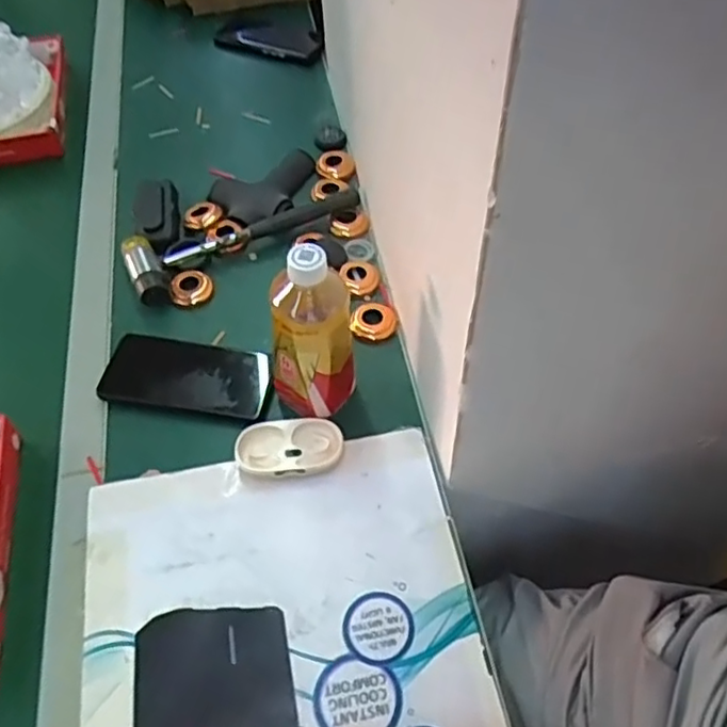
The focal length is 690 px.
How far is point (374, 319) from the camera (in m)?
0.719
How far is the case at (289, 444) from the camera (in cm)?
63.0
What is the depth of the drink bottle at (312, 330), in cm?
59.8
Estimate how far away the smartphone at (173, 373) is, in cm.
68.4
